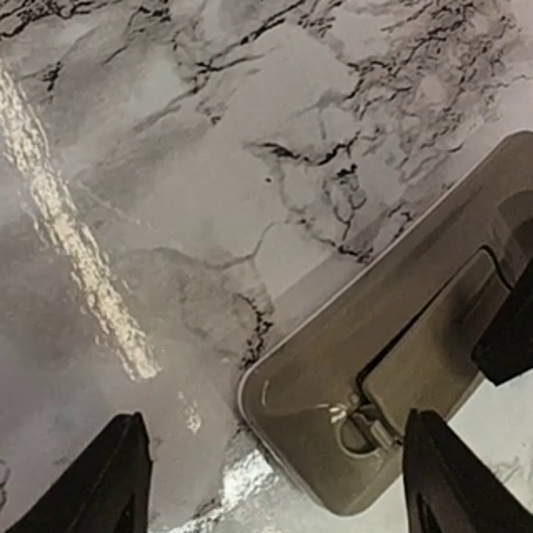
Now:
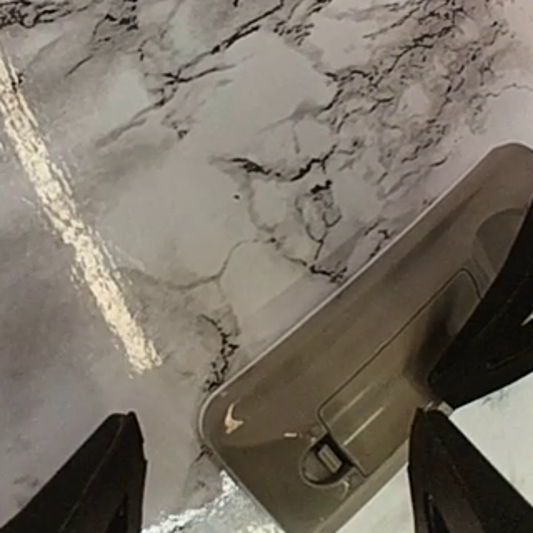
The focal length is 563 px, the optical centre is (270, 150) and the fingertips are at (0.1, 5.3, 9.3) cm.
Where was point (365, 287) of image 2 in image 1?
[392, 265]
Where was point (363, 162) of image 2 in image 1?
[385, 148]
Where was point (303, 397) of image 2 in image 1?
[337, 369]
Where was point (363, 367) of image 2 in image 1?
[393, 341]
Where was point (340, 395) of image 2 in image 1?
[373, 367]
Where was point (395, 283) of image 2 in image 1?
[421, 261]
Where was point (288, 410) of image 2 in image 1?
[324, 382]
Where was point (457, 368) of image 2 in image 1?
[501, 342]
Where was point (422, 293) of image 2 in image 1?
[446, 271]
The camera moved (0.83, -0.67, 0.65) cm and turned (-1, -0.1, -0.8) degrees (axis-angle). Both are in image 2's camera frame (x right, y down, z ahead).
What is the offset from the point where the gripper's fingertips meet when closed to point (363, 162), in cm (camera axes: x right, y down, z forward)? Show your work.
Same point in image 1: (385, 148)
Lens distortion: small
With the camera's turn undone = (385, 148) rotated by (1, 0.1, 0.8) degrees = (386, 140)
Disparity in x = 386 - 363 = 23 px
Pixels from centre = 386 - 270 = 116 px
Depth = (focal length · move right - pixels from centre · move ahead) / disparity = (563 · 0.83 - 116 · 0.65) / 23 = (467.29 - 75.4) / 23 = 391.89 / 23 = 17.0 cm
Right of the camera = (x - centre x) · depth / focal length = (363 - 270) · 17.0 / 563 = 2.8 cm
Down from the camera = (y - centre y) · depth / focal length = (162 - 150) · 17.0 / 563 = 0.4 cm
From the fingertips = (right, down, depth) - fingertips = (2.8, 0.4, 17.0) - (0.1, 5.3, 9.3) = (2.7, -4.9, 7.7) cm
Is that point where the fingertips would close? no
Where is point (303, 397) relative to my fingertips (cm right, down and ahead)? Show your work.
Same point in image 1: (337, 369)
Lens distortion: too large to triangulate
Estimated depth ≈ 11.8 cm
Right of the camera ≈ 0.8 cm
Down from the camera ≈ 5.5 cm
From the fingertips = (right, down, depth) - fingertips = (0.8, 5.5, 11.8) - (0.1, 5.3, 9.3) = (0.7, 0.2, 2.5) cm
Is that point where the fingertips would close? no
